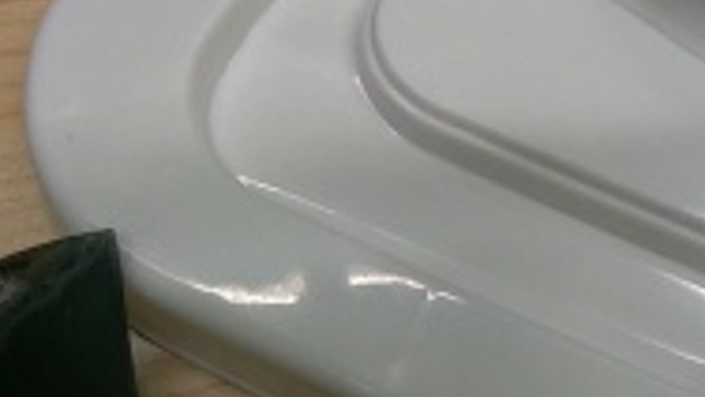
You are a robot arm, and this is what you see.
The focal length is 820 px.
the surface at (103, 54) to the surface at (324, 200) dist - 3.6 cm.
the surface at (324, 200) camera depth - 10.9 cm.
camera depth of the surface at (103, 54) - 11.5 cm.
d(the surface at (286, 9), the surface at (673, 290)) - 6.8 cm.
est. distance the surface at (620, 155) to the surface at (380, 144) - 3.3 cm.
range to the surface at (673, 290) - 10.1 cm.
